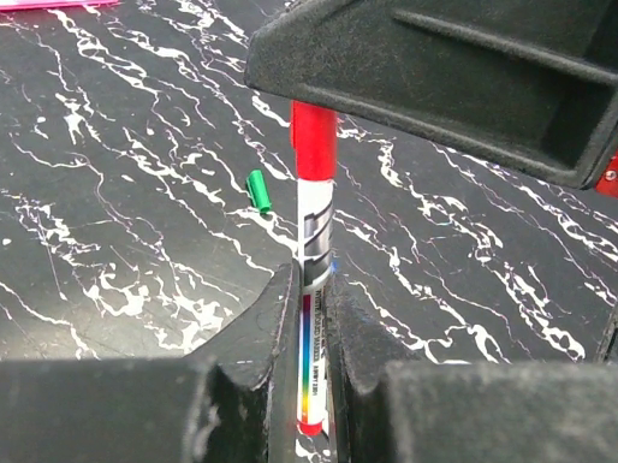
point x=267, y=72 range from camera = 10.9 cm
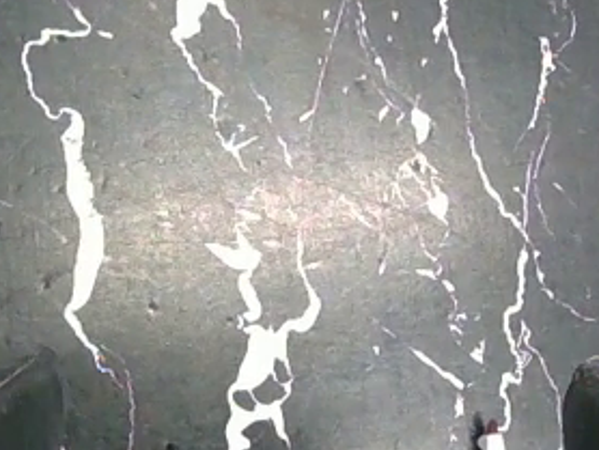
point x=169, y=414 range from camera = 20.4 cm
